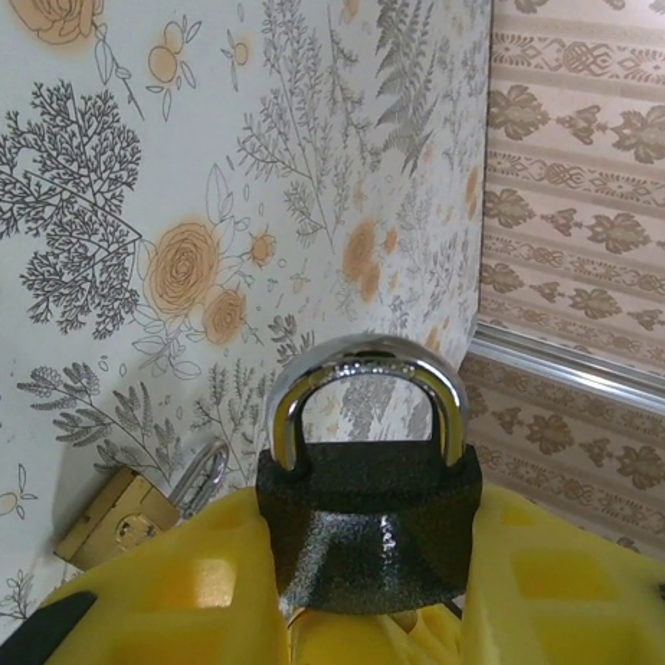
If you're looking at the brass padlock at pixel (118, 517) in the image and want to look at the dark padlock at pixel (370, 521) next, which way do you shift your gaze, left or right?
right
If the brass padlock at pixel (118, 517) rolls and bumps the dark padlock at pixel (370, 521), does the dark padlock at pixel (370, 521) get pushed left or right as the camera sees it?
right
